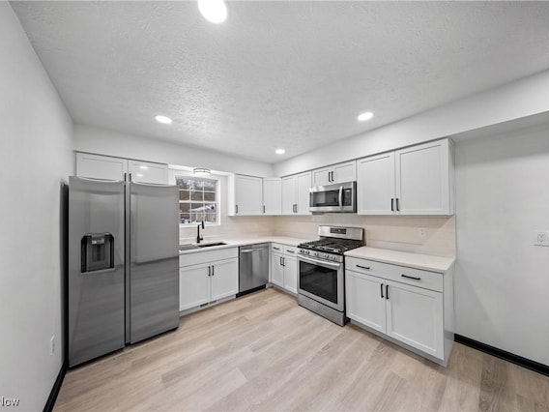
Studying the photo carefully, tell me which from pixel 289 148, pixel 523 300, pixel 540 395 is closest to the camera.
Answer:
pixel 540 395

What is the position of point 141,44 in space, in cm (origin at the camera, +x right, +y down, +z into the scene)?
(-86, -104, 131)

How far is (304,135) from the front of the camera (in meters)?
2.92

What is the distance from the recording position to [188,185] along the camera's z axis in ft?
12.2

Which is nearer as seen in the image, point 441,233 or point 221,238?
point 441,233

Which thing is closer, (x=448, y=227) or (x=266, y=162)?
(x=448, y=227)

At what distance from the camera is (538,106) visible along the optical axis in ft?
5.35

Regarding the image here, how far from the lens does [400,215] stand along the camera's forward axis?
2503mm

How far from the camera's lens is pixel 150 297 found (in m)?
2.33

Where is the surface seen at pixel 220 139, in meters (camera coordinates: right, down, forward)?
(-0.79, -0.97, 2.98)

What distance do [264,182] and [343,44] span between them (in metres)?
3.10

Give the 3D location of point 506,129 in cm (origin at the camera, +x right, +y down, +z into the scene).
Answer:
(223, -74, 195)

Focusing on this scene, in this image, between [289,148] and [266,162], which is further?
[266,162]

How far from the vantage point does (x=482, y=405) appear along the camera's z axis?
4.95 feet

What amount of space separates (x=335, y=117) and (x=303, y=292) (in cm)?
246

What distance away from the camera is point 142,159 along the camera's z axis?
2.79 metres

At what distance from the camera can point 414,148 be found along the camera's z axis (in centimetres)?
235

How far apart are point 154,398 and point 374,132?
3546mm

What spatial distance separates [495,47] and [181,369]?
3.54 meters

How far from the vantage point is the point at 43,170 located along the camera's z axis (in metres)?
1.49

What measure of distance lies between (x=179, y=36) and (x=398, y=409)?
2.97m

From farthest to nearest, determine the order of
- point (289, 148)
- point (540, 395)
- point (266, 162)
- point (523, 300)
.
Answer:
point (266, 162)
point (289, 148)
point (523, 300)
point (540, 395)

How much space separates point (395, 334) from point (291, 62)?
2766 mm
